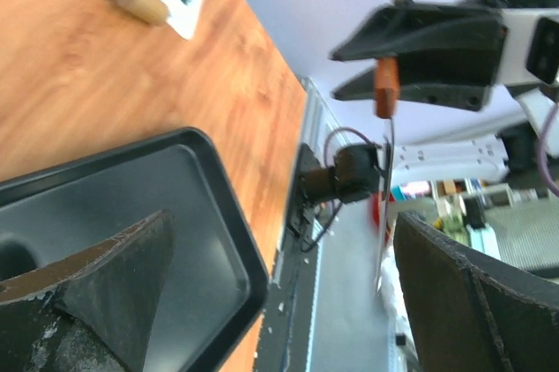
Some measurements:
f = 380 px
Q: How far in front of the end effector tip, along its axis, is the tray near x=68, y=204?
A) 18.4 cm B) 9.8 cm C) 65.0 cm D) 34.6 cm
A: B
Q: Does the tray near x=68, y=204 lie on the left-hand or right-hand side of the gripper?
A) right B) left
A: B
